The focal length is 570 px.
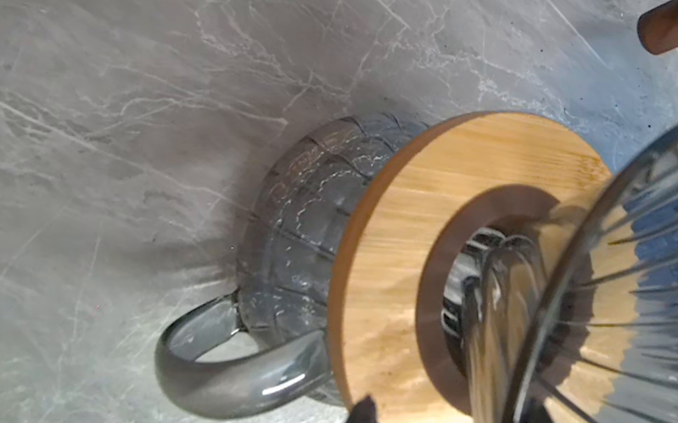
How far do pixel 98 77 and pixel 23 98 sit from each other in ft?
0.075

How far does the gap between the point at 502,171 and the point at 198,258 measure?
13.3 cm

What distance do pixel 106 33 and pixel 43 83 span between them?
2.5 centimetres

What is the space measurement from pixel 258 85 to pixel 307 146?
0.031m

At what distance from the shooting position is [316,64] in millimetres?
244

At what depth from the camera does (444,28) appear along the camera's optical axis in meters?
0.260

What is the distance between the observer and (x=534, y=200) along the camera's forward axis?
158 millimetres

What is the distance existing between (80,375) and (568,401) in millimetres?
169

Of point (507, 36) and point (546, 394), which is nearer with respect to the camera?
point (546, 394)

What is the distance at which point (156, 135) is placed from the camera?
229mm

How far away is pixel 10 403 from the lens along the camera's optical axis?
0.229m

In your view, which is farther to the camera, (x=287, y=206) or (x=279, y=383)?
(x=287, y=206)

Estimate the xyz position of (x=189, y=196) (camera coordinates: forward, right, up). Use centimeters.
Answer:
(23.7, -5.5, 0.8)

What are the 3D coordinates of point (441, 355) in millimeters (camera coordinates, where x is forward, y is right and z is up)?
(155, 28, -34)

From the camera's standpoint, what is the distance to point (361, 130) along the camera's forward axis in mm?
252

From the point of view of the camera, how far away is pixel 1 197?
219 millimetres

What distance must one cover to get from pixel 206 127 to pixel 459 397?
13.7 cm

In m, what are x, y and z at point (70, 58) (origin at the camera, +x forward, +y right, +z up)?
(0.217, -0.092, 0.053)

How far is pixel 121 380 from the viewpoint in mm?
239

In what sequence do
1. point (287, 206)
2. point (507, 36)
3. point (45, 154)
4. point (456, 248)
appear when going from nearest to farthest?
point (456, 248)
point (45, 154)
point (287, 206)
point (507, 36)

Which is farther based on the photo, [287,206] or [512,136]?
[287,206]

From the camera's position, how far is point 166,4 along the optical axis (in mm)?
224

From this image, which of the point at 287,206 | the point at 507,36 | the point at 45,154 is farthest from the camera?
the point at 507,36
